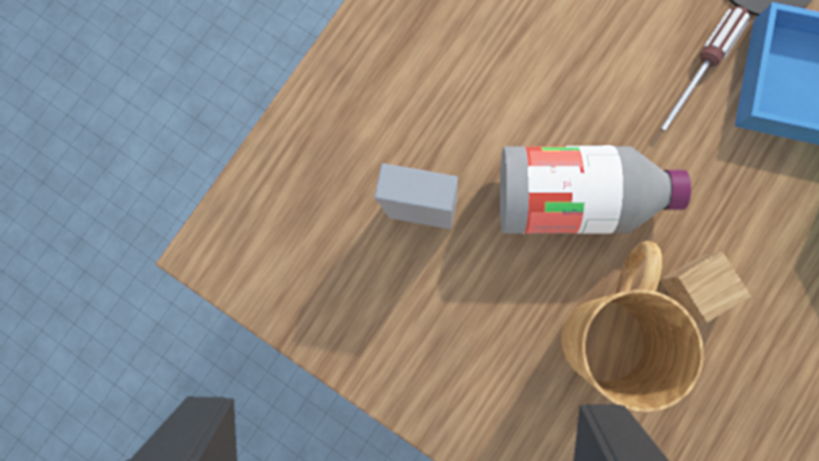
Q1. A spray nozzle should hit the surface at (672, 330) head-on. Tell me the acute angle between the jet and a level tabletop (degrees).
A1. 3

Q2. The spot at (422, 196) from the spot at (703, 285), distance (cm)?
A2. 21.1

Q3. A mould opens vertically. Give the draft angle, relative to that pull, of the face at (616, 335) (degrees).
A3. 90

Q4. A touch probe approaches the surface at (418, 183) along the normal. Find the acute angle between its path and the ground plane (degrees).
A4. 90

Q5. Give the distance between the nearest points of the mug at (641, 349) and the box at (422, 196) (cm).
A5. 10.8

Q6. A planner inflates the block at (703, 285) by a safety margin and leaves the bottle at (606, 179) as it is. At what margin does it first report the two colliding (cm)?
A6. 3.8

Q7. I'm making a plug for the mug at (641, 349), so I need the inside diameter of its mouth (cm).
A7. 6.9

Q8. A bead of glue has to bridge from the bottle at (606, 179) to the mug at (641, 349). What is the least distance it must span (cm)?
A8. 1.2

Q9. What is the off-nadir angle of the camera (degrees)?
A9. 9

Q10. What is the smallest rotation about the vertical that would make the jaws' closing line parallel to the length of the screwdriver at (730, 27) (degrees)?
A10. 57

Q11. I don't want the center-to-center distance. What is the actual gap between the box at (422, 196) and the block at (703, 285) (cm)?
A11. 16.6

